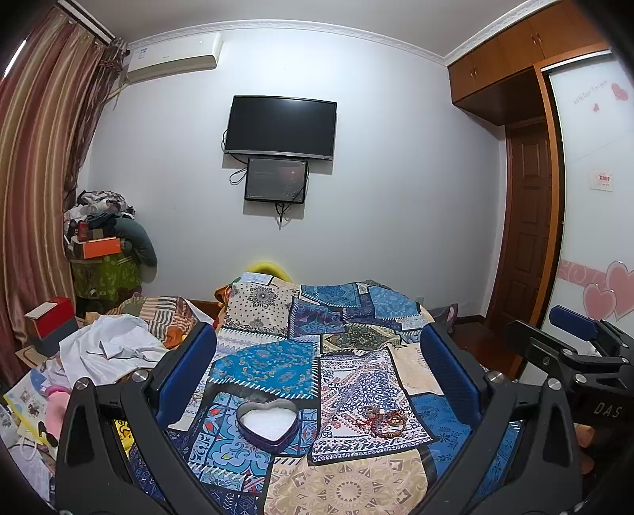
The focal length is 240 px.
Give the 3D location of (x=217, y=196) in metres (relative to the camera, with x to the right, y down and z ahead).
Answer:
(-0.698, -0.407, 1.557)

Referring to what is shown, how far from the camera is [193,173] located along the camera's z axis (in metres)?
1.500

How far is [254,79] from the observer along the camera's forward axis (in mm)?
1423

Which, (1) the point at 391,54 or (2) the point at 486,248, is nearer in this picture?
(1) the point at 391,54

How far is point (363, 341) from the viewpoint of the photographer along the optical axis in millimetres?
668

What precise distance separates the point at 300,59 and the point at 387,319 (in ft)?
6.180

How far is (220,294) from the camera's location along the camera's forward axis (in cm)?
91.2

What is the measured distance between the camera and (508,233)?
5.695 ft

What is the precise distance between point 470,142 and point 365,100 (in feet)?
3.451

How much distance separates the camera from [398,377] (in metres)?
0.429

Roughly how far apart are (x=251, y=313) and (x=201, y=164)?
1253 mm

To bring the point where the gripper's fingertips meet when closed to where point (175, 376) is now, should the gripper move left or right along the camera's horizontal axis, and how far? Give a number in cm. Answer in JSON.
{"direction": "left", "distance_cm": 5.3}

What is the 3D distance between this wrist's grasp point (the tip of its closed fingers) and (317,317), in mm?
772

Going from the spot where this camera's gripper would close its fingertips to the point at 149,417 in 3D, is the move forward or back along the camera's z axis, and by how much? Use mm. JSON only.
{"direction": "back", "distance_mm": 85}

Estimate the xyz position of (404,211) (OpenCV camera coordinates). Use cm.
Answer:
(65.8, -33.1, 175.0)

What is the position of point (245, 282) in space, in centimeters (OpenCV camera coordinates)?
(-27.0, 10.0, 87.7)

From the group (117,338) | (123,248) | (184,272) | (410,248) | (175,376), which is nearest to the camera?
(175,376)

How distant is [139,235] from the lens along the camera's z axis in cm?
133.7

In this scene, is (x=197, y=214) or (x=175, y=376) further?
(x=197, y=214)

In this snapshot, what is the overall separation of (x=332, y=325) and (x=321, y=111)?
1.395 meters

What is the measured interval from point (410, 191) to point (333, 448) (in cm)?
178.9

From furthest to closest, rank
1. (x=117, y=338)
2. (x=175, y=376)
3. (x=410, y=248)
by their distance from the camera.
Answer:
(x=410, y=248) → (x=117, y=338) → (x=175, y=376)

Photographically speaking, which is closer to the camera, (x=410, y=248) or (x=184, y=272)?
(x=184, y=272)

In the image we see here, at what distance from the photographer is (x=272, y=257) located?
1.689m

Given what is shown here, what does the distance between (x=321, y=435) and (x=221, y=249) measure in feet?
5.050

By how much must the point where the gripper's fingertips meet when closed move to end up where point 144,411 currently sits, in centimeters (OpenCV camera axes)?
(-5.1, 1.2, -8.3)

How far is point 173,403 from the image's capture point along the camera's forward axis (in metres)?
0.066
